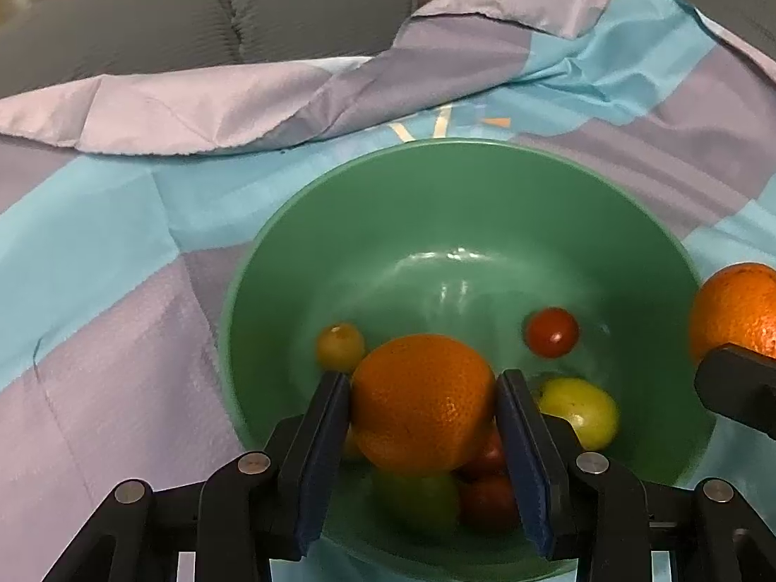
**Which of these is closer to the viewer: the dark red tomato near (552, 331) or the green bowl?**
dark red tomato

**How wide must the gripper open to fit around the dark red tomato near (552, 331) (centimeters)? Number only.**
2.9

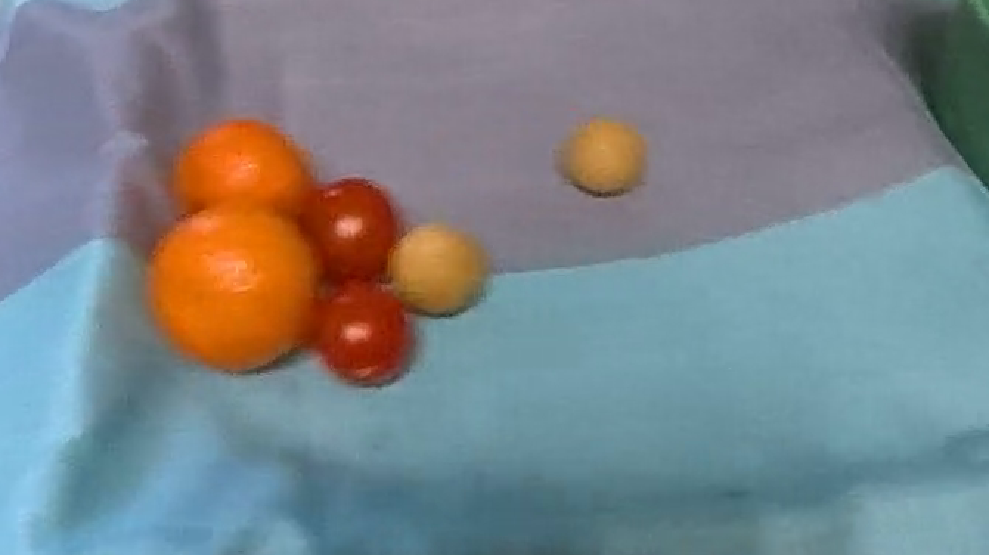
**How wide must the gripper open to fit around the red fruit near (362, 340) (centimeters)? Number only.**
2.6

